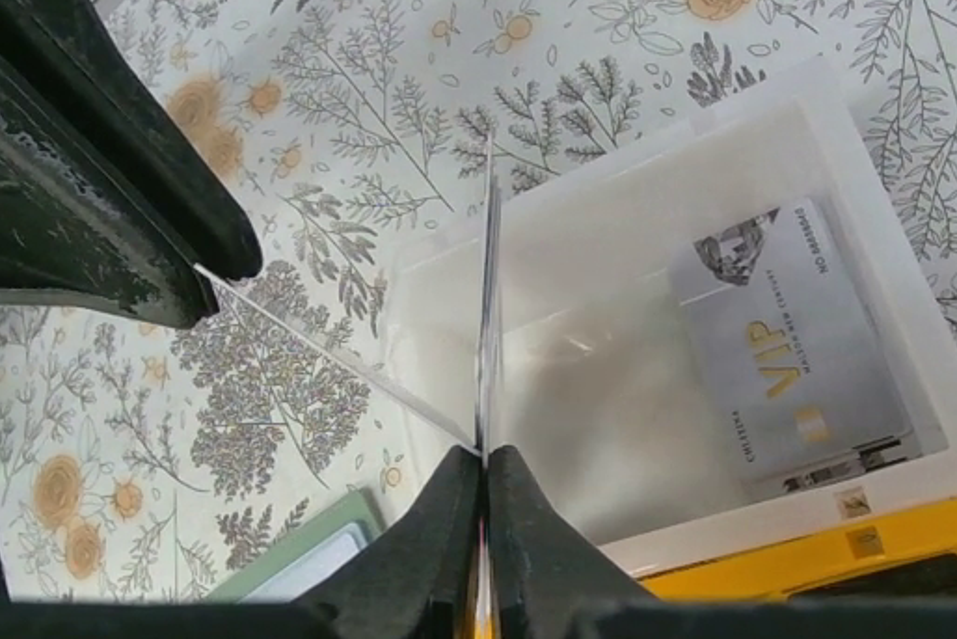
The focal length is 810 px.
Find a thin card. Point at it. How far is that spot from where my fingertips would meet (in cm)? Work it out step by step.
Where the fingertips would meet: pixel (483, 460), depth ~ 14.9 cm
Thin card: pixel (795, 371), depth ~ 26.5 cm
Ahead = object depth - fingertip depth = 26.5 - 14.9 = 11.6 cm
Right of the fingertips ~ 10.2 cm
Down from the fingertips ~ -1.5 cm
Distance = sqrt(ahead**2 + right**2 + down**2) = sqrt(11.6**2 + 10.2**2 + (-1.5)**2) = 15.5 cm
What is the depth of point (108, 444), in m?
0.425
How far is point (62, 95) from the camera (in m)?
0.137
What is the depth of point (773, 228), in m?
0.279
